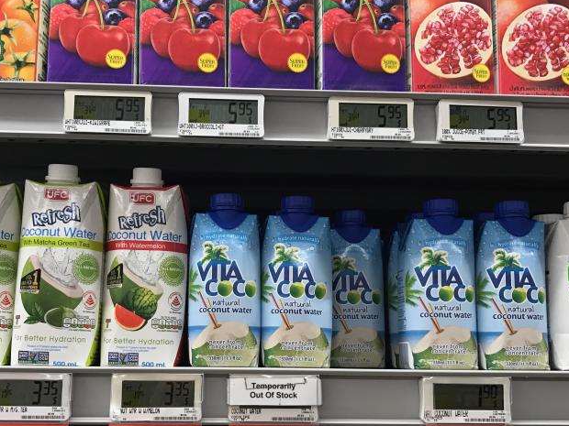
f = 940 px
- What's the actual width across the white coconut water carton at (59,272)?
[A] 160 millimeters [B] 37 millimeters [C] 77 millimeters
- [C]
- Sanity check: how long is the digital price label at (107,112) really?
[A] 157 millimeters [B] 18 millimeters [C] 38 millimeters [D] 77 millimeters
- [D]
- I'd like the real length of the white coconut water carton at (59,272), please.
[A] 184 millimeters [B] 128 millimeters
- [A]
